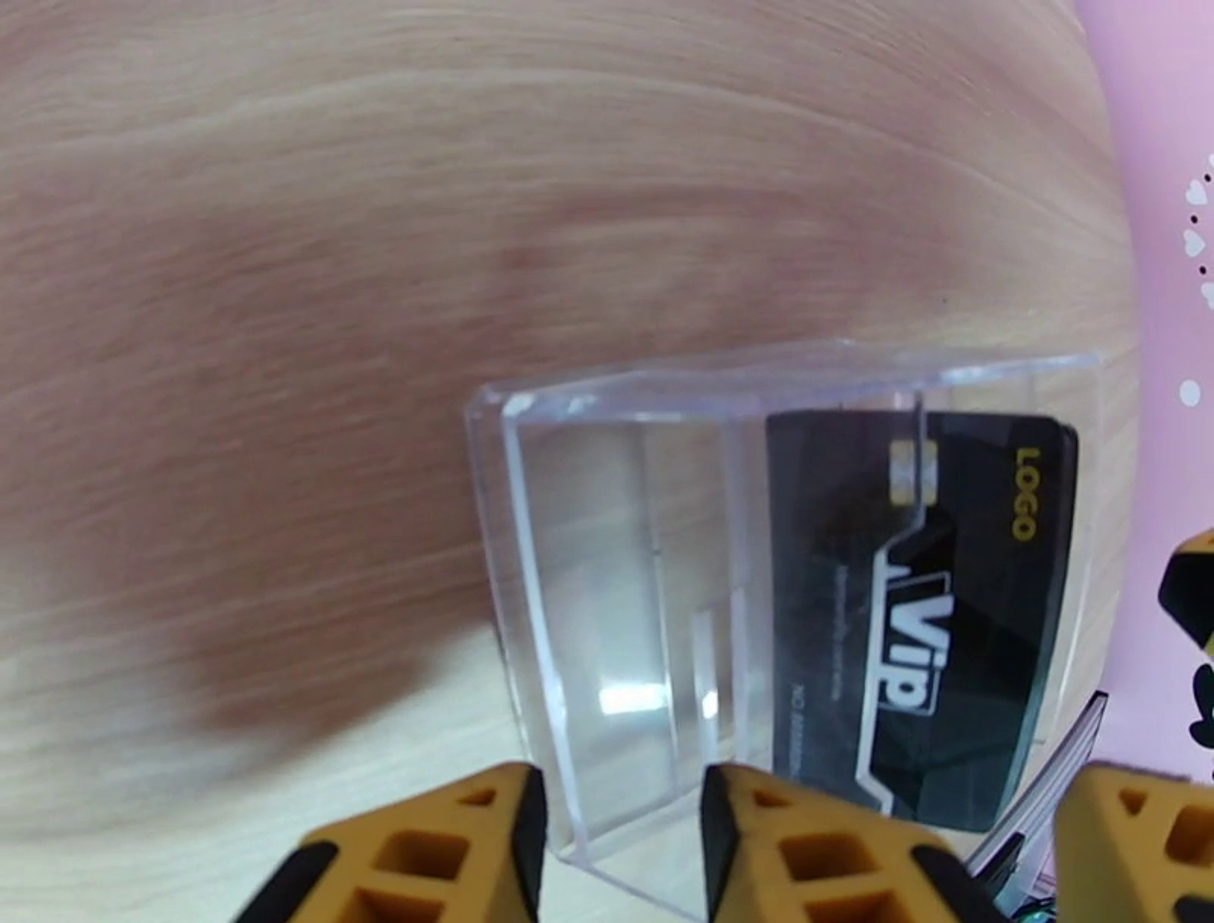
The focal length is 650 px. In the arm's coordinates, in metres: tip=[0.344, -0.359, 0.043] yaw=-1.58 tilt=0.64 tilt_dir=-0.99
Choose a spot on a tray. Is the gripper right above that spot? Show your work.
Tray: at (518, 501)
Going straight down, the gripper lands at: (530, 703)
Gap right in the image ≈ -0.001 m
Gap up in the image ≈ 0.040 m
Image right, in the arm's axes = (cos(yaw), sin(yaw)) = (cos(-1.58), sin(-1.58)) = (-0.009, -1.000)
Image up, in the arm's axes = (-sin(yaw), cos(yaw)) = (1.000, -0.009)
Move = gap right * image right + gap up * image up = -0.001 * (-0.009, -1.000) + 0.040 * (1.000, -0.009) = (0.040, 0.001) m
Target = tip + move = (0.344, -0.359) + (0.040, 0.001) = (0.384, -0.358) m
Length of the move = sqrt(0.040^2 + 0.001^2) = 0.040 m
Lined up (within 0.02 m)? 0.040 >= 0.02, so no
